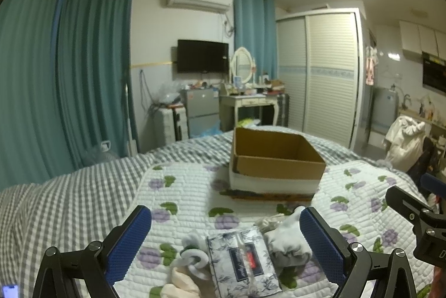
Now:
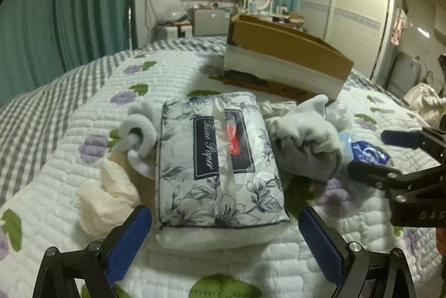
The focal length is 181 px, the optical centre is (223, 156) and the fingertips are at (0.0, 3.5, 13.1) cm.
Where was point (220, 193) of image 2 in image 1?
[250, 286]
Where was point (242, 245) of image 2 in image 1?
out of view
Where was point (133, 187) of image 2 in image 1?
[196, 285]
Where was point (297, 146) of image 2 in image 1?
[283, 254]
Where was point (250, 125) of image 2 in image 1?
[258, 249]
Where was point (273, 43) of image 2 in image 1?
[266, 169]
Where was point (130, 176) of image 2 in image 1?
[193, 280]
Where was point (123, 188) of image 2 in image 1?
[192, 287]
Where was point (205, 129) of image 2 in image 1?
[236, 256]
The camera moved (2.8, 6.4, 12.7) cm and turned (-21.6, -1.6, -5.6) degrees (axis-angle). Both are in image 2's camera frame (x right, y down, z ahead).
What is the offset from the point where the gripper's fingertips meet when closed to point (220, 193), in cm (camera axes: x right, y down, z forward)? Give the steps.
Same point in image 1: (250, 286)
Lens distortion: too large to triangulate
Depth by eye ≈ 9.9 cm
Right of the camera = (x − centre x) × depth / focal length = (220 − 223) × 9.9 / 181 = -0.2 cm
Down from the camera = (y − centre y) × depth / focal length = (193 − 156) × 9.9 / 181 = 2.0 cm
Offset = (right, down, depth) − fingertips = (-0.2, 2.0, 9.9) − (0.0, 3.5, 13.1) = (-0.2, -1.5, -3.2) cm
Between the fingers? no
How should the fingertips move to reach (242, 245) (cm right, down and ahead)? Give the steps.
Same point in image 1: out of view, so can't triangulate
Depth by eye ≈ 11.3 cm
Right of the camera ≈ 1.3 cm
Down from the camera ≈ 6.1 cm
Offset = (right, down, depth) − fingertips = (1.3, 6.1, 11.3) − (0.0, 3.5, 13.1) = (1.3, 2.6, -1.8) cm
Between the fingers? no
